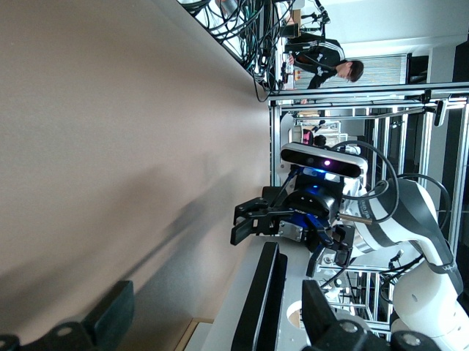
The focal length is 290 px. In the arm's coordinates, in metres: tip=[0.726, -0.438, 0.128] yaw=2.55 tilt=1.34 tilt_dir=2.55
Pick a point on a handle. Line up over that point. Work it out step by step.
Handle: at (264, 293)
Where the gripper would land: (34, 268)
Error right in the picture ≈ 0.034 m
Error up in the picture ≈ -0.020 m
Picture right, in the arm's axes = (cos(yaw), sin(yaw)) = (cos(2.55), sin(2.55)) = (-0.830, 0.558)
Picture up, in the arm's axes = (-sin(yaw), cos(yaw)) = (-0.558, -0.830)
Move = error right × picture right + error up × picture up = 0.034 × (-0.830, 0.558) + (-0.020) × (-0.558, -0.830) = (-0.017, 0.036) m
New position = tip + move = (0.726, -0.438) + (-0.017, 0.036) = (0.709, -0.402) m
Length of the move = √((-0.017)² + 0.036²) = 0.040 m
Already lined up (within 0.02 m)? 0.040 ≥ 0.02, so no
